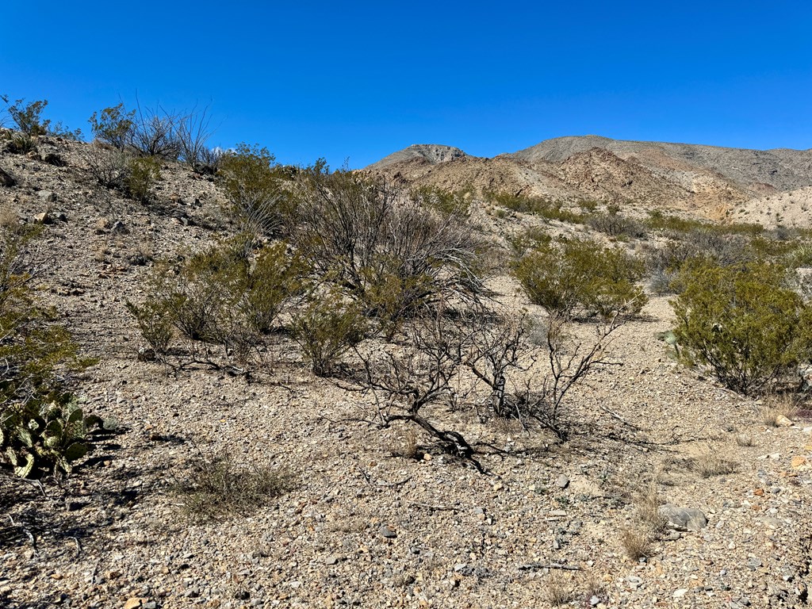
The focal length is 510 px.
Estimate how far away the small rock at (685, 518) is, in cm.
334.6
